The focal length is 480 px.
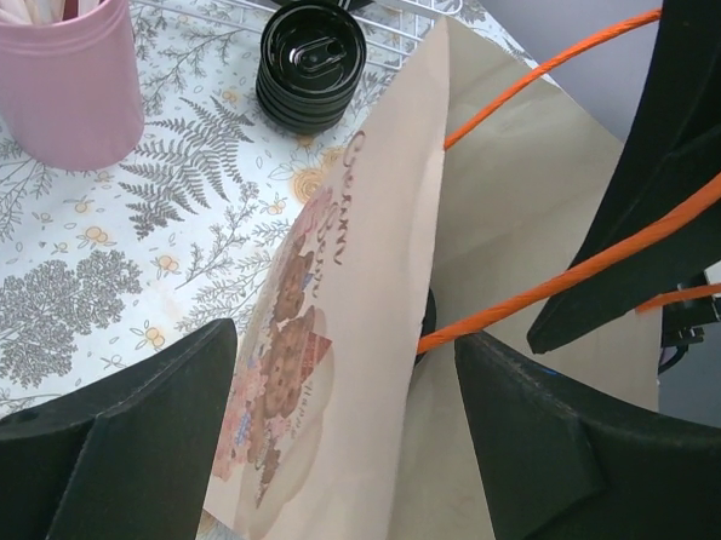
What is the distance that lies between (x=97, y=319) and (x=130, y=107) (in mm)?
168

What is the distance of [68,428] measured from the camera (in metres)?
0.065

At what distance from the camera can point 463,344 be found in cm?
14.0

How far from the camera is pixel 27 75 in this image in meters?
0.284

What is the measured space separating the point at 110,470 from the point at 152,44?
0.475 metres

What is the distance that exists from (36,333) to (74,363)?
1.40 inches

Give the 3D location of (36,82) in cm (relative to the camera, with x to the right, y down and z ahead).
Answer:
(-20.3, -11.7, 29.0)

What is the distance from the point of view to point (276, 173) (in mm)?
449

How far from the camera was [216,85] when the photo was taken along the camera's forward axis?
455 millimetres

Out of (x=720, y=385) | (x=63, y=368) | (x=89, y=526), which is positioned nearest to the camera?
(x=89, y=526)

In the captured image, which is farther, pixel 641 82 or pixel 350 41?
pixel 641 82

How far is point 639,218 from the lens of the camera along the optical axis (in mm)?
136

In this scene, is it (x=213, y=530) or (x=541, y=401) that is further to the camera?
(x=213, y=530)

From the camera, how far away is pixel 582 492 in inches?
2.75

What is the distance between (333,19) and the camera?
1.345 ft

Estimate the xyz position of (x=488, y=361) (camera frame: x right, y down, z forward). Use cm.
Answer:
(3.1, 2.2, 11.5)

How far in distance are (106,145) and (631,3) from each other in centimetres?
58.5

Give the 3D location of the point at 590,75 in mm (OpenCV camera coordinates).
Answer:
(306, -258, 636)

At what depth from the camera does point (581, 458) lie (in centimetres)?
7.1

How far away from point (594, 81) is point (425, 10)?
338 millimetres

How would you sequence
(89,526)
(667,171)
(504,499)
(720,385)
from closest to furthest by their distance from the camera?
(89,526), (504,499), (667,171), (720,385)

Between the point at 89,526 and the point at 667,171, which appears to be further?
the point at 667,171

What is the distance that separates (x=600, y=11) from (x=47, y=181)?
0.626 metres
